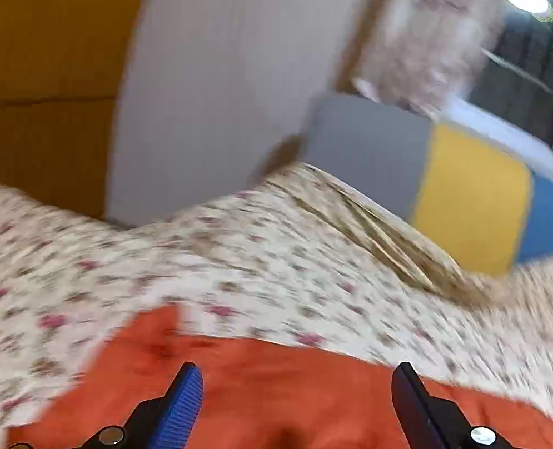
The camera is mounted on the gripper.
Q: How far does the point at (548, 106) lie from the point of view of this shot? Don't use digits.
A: one thousand one hundred sixty-eight millimetres
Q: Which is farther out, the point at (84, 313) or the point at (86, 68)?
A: the point at (86, 68)
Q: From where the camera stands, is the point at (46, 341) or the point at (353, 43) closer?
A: the point at (46, 341)
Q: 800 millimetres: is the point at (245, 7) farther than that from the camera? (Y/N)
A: Y
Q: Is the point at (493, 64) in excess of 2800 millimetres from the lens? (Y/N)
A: N
